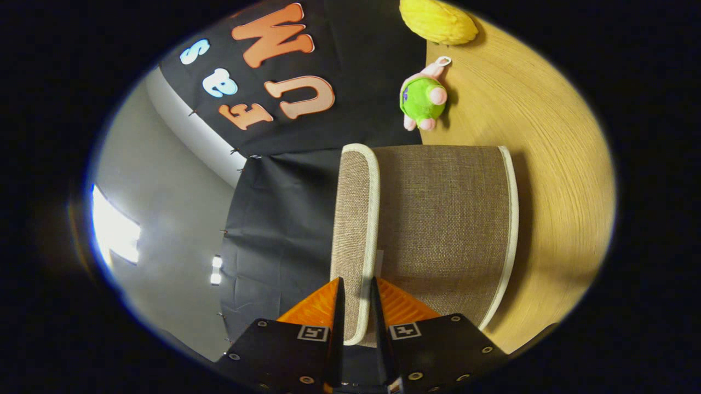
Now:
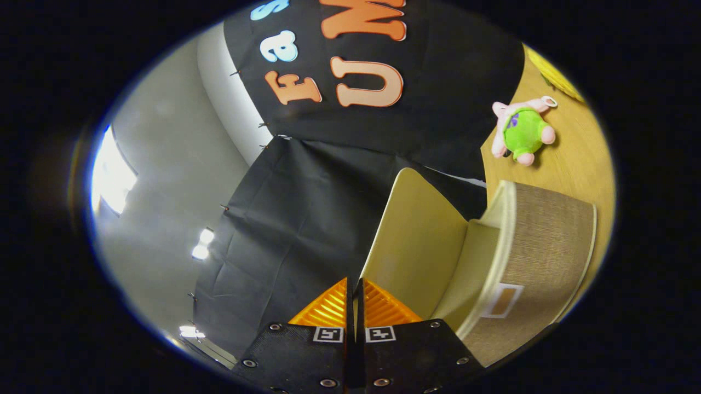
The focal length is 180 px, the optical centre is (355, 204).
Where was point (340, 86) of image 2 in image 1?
[283, 104]
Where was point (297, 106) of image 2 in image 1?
[255, 128]
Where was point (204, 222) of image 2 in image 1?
[211, 251]
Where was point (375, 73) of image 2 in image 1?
[305, 85]
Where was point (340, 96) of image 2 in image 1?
[286, 111]
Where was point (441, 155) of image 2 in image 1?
[390, 138]
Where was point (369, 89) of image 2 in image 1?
[307, 99]
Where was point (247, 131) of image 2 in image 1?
[222, 160]
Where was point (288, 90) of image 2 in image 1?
[243, 117]
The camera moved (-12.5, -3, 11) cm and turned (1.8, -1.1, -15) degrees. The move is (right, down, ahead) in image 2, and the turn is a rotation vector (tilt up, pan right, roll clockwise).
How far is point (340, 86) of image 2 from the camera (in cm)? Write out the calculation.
Match in image 1: (283, 104)
Lens distortion: too large to triangulate
Depth ~ 61.7 cm
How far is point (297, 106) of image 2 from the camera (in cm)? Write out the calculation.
Match in image 1: (255, 128)
Lens distortion: too large to triangulate
Depth ~ 82.9 cm
